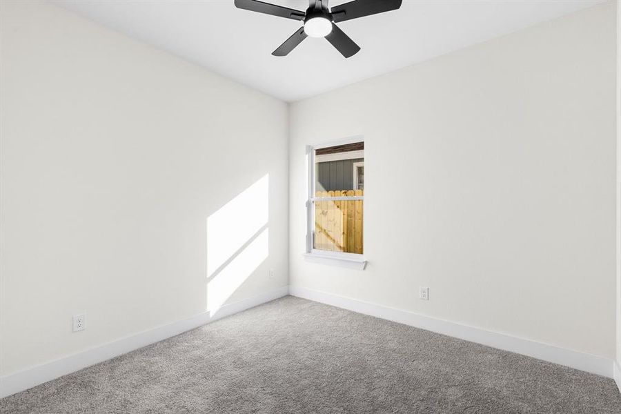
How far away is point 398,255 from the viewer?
320cm

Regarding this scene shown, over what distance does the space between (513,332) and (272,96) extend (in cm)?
361

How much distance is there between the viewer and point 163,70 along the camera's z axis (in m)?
2.81

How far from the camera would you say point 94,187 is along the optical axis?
7.75ft

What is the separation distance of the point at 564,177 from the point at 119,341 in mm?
3758

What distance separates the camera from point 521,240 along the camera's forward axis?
8.19ft

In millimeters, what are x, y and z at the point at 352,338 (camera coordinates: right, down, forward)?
(393, 1216, 2797)

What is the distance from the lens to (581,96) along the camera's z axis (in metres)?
2.25

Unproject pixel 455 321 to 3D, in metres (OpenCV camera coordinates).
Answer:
(1.36, 1.07, 2.83)

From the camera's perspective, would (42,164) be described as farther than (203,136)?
No

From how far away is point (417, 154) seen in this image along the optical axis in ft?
10.1

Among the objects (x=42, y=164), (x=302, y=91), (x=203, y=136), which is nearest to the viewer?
(x=42, y=164)

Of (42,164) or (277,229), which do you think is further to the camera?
(277,229)

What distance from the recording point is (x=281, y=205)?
4.11 m

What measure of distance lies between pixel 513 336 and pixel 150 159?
3.48 m

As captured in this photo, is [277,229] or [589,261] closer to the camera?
[589,261]

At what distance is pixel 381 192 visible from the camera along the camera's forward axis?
335 cm

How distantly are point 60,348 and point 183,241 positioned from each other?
117 cm

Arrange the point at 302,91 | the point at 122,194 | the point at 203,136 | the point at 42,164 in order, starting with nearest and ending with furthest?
the point at 42,164
the point at 122,194
the point at 203,136
the point at 302,91

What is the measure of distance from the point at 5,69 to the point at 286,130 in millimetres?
2778

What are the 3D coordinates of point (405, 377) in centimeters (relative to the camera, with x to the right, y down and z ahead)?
(67, 121, 215)

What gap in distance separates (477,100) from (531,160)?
70cm

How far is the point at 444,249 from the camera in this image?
2.89 metres
